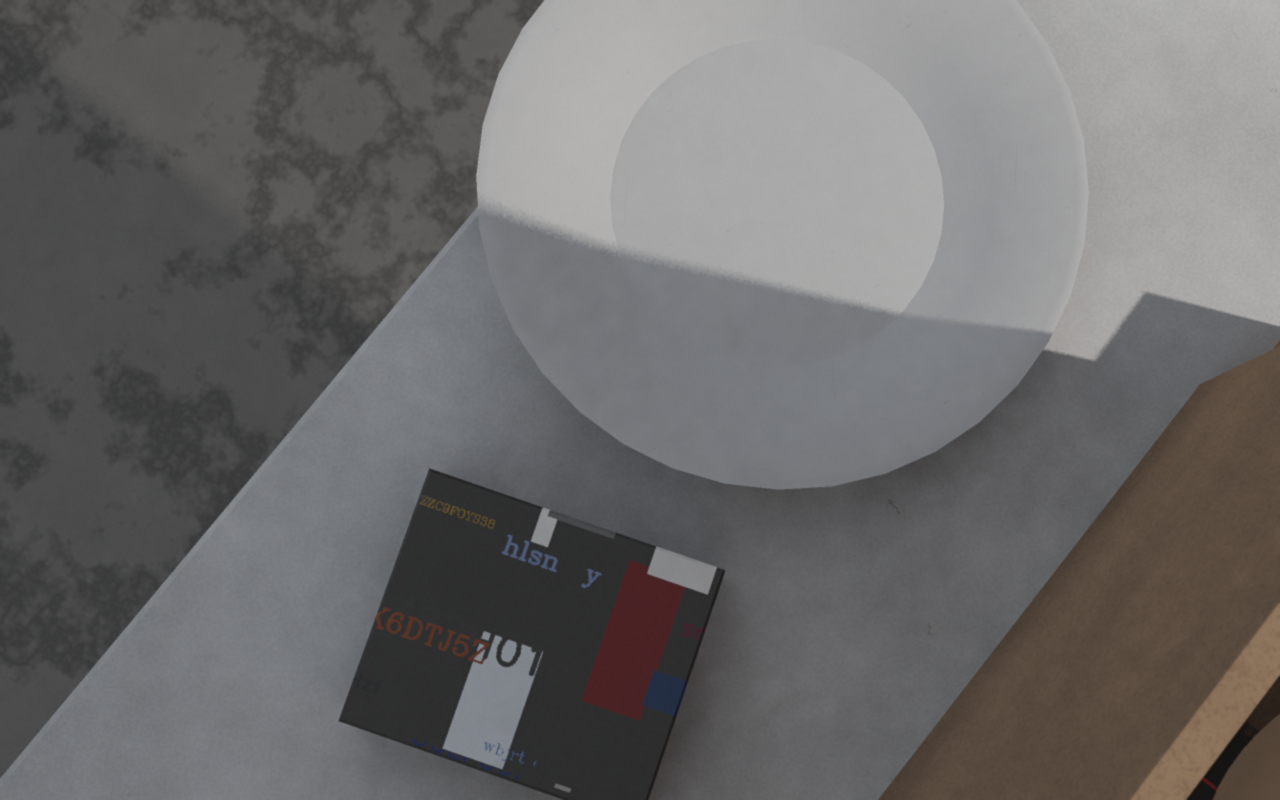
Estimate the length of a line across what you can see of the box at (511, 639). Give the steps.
Physical size ≈ 8.3 cm
Opposite edges: (383, 595), (682, 698)
Apparent size = sqrt((682 - 383)^2 + (698 - 595)^2) = 316 px
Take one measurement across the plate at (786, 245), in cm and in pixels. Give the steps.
Physical size ≈ 16.4 cm
Opposite edges: (483, 245), (1083, 245)
Apparent size = 1083 - 483 = 600 px
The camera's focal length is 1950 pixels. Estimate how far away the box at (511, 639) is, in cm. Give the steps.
Distance = focal length * physical size / apparent size = 1950 * 8.3 / 316 = 51.2 cm
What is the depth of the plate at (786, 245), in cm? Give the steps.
Distance = focal length * physical size / apparent size = 1950 * 16.4 / 600 = 53.3 cm
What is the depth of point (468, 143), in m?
1.33
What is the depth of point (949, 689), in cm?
54.1
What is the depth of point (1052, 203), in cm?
54.0
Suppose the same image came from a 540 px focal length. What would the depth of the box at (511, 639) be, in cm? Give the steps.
Distance = focal length * physical size / apparent size = 540 * 8.3 / 316 = 14.2 cm
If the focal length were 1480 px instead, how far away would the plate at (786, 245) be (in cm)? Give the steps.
Distance = focal length * physical size / apparent size = 1480 * 16.4 / 600 = 40.5 cm
